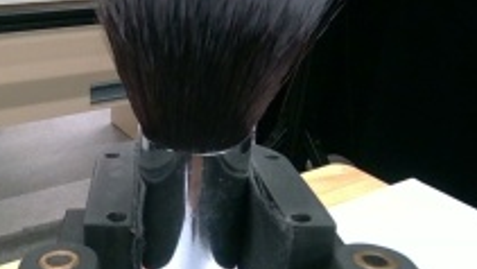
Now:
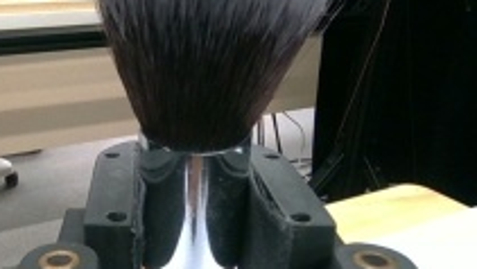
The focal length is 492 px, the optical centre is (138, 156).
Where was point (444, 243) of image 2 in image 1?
[362, 220]
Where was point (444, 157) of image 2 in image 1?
[377, 129]
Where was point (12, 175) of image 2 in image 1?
out of view
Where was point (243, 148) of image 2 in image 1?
on the gripper
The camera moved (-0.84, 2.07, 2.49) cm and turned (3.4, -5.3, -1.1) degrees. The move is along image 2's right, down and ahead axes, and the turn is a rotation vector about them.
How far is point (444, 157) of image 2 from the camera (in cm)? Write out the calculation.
Same point in image 1: (377, 129)
Lens distortion: small
Corrected for the turn = (377, 129) rotated by (-3.4, 5.3, 1.1) degrees = (436, 163)
Parallax in x = 436 - 444 = -8 px, too small to triangulate
Depth ≈ 145.2 cm
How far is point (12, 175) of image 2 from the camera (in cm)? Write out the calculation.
Same point in image 1: out of view, so can't triangulate
Depth ≈ 189.3 cm
